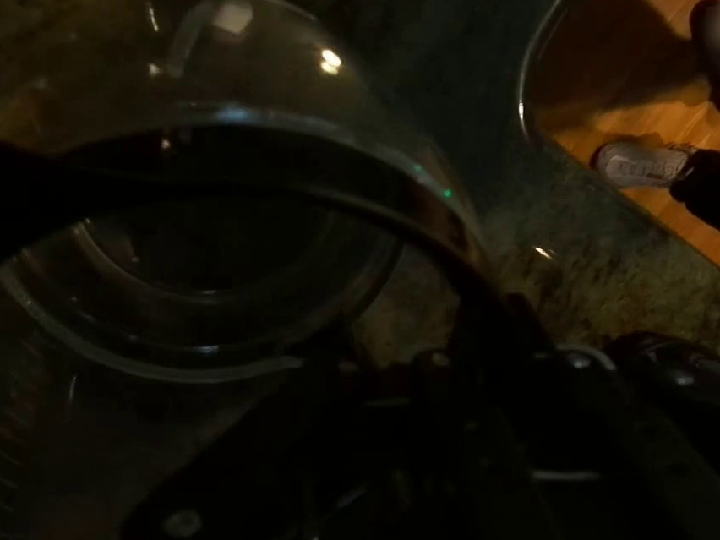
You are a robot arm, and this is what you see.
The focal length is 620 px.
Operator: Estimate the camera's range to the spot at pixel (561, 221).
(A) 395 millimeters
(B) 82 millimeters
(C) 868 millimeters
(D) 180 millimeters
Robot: A
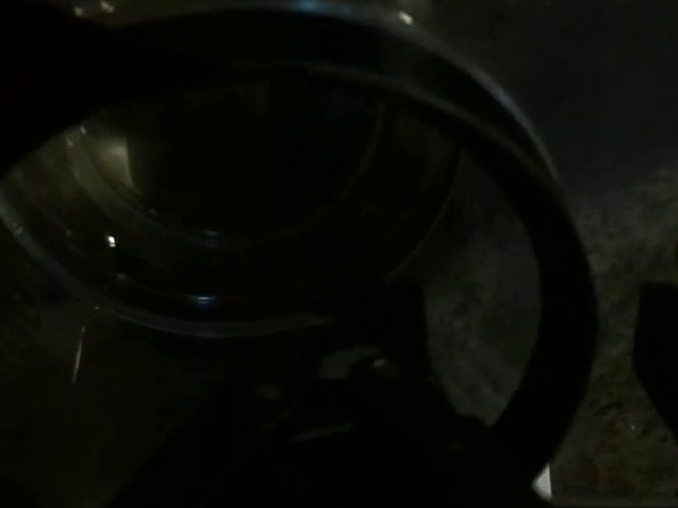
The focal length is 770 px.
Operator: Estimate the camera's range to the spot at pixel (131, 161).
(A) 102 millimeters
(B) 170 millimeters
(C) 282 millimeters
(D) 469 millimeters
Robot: C
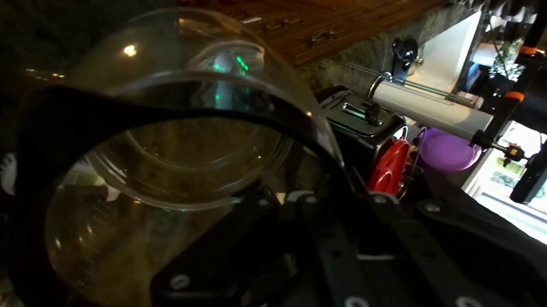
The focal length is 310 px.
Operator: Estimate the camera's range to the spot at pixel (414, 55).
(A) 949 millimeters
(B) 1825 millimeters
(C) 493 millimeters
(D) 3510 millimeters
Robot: A
